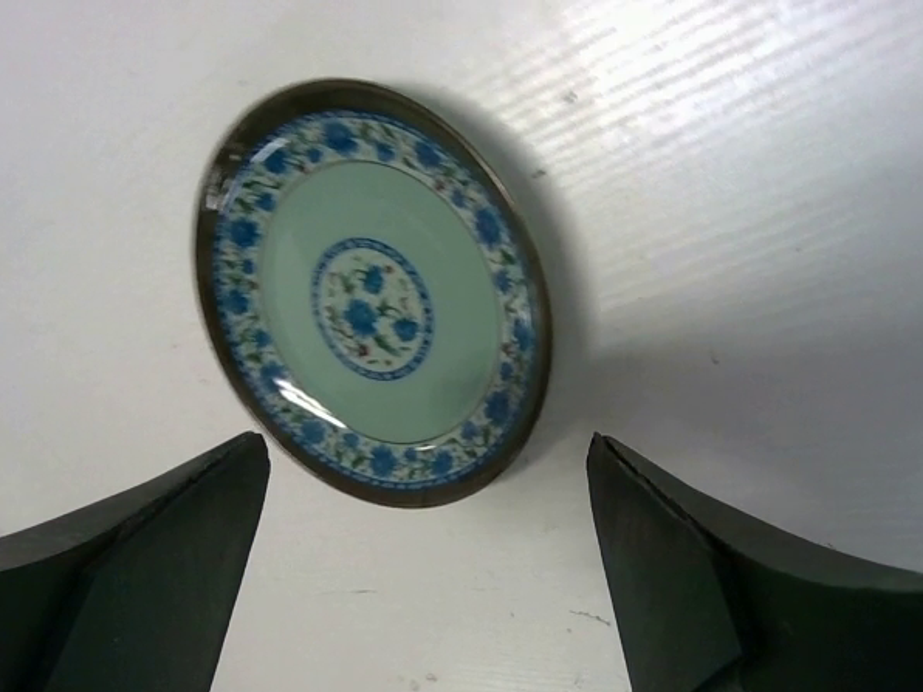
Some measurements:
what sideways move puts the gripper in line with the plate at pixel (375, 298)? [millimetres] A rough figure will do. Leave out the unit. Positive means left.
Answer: +22
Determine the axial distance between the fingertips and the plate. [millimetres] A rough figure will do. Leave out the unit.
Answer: 80
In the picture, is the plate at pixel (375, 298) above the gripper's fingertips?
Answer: yes
